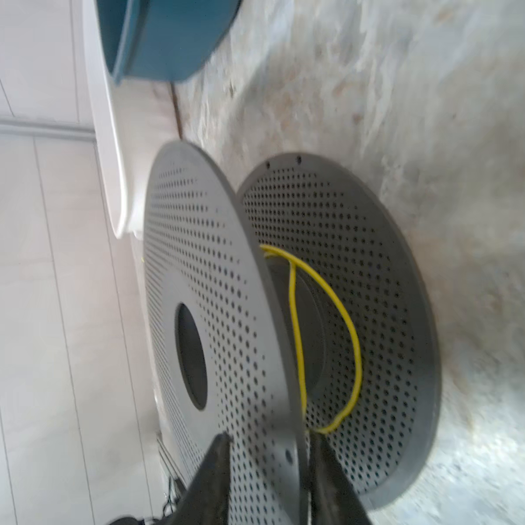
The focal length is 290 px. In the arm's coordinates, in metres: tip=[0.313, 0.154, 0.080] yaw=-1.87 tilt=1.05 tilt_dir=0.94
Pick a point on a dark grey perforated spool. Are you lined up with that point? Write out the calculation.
Dark grey perforated spool: at (315, 214)
Going straight down, the gripper lands at: (266, 451)
Gap right in the picture ~ -0.044 m, ignoring height (the point only appears right of the landing spot because of the viewpoint)
Gap up in the picture ~ 0.070 m
Picture right, in the arm's axes = (cos(yaw), sin(yaw)) = (cos(-1.87), sin(-1.87)) = (-0.295, -0.956)
Picture up, in the arm's axes = (-sin(yaw), cos(yaw)) = (0.956, -0.295)
Move = gap right * picture right + gap up * picture up = -0.044 * (-0.295, -0.956) + 0.070 * (0.956, -0.295) = (0.080, 0.021) m
Target = tip + move = (0.313, 0.154) + (0.080, 0.021) = (0.393, 0.175) m
Length of the move = sqrt(0.080**2 + 0.021**2) = 0.083 m
Lined up (within 0.02 m)? 0.083 >= 0.02, so no
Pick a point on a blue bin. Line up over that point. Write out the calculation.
Blue bin: at (160, 37)
Going straight down, the gripper lands at: (266, 451)
Gap right in the picture ~ -0.141 m
Gap up in the picture ~ 0.174 m
Picture right, in the arm's axes = (cos(yaw), sin(yaw)) = (cos(-1.87), sin(-1.87)) = (-0.295, -0.956)
Picture up, in the arm's axes = (-sin(yaw), cos(yaw)) = (0.956, -0.295)
Move = gap right * picture right + gap up * picture up = -0.141 * (-0.295, -0.956) + 0.174 * (0.956, -0.295) = (0.208, 0.083) m
Target = tip + move = (0.313, 0.154) + (0.208, 0.083) = (0.521, 0.237) m
Length of the move = sqrt(0.208**2 + 0.083**2) = 0.224 m
Lined up already (within 0.02 m)? 0.224 >= 0.02, so no
